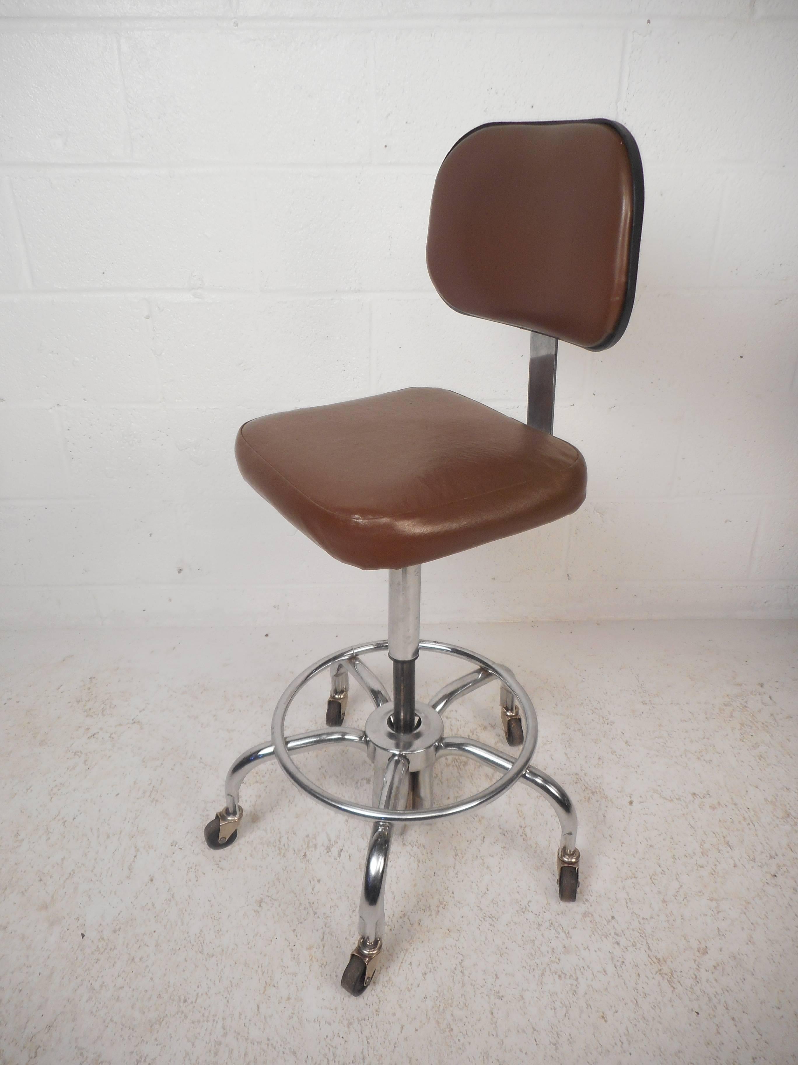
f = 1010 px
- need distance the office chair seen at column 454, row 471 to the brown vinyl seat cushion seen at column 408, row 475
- 0.07 metres.
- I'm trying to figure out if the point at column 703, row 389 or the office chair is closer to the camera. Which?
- The office chair.
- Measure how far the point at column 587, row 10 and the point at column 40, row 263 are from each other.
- 1.16 metres.
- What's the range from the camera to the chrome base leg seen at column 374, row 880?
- 1.49 metres.
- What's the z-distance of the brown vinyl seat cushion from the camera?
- 1.39 metres.
